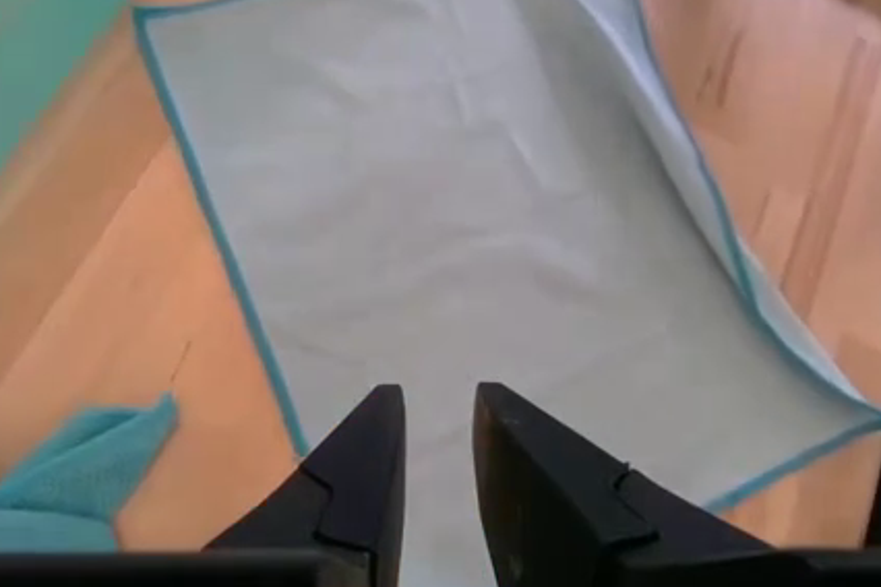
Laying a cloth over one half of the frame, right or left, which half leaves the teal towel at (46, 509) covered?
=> left
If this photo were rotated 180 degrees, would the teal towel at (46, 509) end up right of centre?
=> yes
